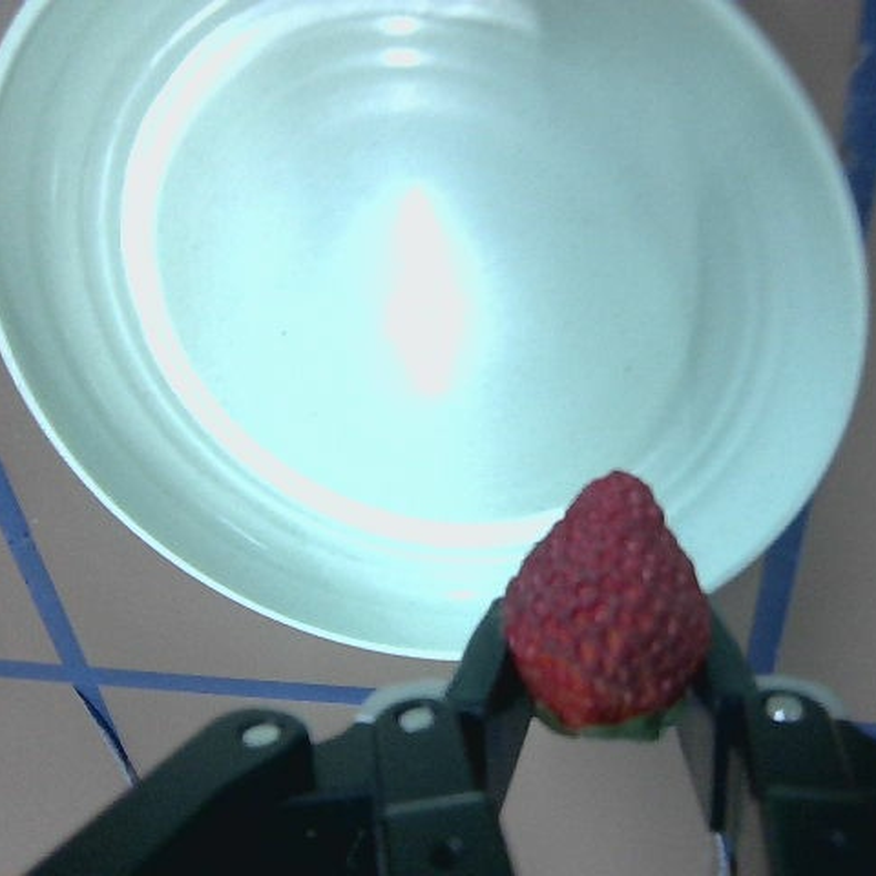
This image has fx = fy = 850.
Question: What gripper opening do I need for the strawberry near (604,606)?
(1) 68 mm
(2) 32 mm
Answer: 2

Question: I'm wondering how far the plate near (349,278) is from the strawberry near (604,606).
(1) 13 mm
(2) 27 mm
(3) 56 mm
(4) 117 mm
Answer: 4

